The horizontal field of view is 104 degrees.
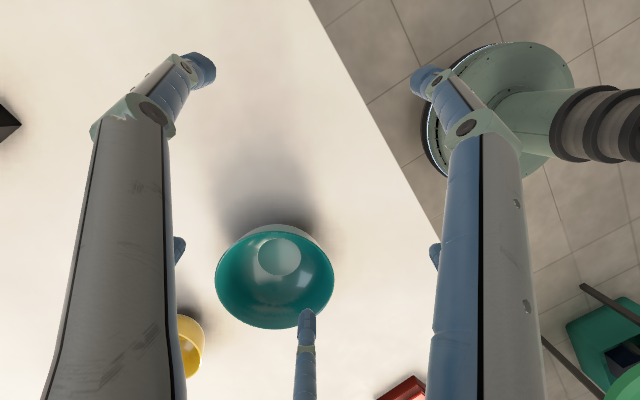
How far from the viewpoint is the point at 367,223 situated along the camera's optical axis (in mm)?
328

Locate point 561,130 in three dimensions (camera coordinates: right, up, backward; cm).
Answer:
(52.7, 15.2, -55.2)

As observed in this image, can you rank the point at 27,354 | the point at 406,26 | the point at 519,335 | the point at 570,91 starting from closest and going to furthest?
the point at 519,335 < the point at 27,354 < the point at 570,91 < the point at 406,26

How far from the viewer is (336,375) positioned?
41.8cm

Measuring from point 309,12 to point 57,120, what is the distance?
281 mm

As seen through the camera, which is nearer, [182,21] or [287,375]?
[182,21]

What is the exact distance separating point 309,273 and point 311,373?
0.173m

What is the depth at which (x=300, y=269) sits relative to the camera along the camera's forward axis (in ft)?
1.093

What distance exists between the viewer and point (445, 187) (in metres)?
1.123

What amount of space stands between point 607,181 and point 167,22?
174.7 cm

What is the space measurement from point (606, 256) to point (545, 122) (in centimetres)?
131.7

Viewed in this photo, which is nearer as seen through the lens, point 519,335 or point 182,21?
point 519,335

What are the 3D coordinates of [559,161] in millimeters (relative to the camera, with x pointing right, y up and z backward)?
(1060, 170, -1120)

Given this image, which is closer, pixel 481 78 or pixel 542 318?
pixel 481 78

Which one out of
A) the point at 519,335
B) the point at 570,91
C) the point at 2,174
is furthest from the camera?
the point at 570,91

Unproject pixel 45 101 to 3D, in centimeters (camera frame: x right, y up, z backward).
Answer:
(-27.7, 10.0, -25.6)

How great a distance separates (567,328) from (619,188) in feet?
2.747

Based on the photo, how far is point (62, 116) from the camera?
26.1 centimetres

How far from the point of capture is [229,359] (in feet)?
1.277

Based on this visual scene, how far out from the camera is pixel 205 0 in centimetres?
23.7

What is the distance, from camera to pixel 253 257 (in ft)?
1.056

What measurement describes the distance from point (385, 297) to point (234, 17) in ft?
1.268

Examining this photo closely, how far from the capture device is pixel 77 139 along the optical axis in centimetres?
27.0
